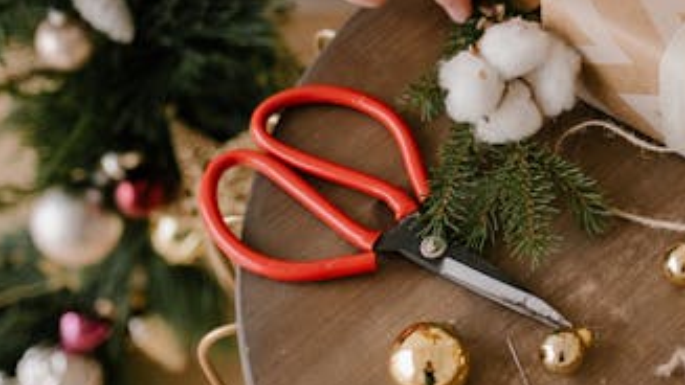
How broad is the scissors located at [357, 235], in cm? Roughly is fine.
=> 8 cm
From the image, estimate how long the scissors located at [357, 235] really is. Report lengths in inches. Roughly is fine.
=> 7 in
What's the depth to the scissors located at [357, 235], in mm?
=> 771 mm
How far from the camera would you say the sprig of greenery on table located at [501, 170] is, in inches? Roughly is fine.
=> 31 in
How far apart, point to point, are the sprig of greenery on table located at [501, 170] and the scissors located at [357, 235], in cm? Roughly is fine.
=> 7 cm
